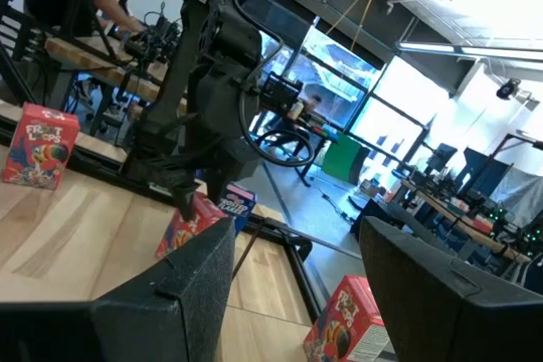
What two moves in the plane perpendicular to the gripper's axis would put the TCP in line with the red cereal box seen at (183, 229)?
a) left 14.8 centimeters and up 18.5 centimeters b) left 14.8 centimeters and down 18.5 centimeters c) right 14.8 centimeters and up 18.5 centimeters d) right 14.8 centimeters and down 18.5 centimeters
b) left 14.8 centimeters and down 18.5 centimeters
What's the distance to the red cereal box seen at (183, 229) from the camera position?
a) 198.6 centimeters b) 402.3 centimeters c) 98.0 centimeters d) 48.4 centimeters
d) 48.4 centimeters
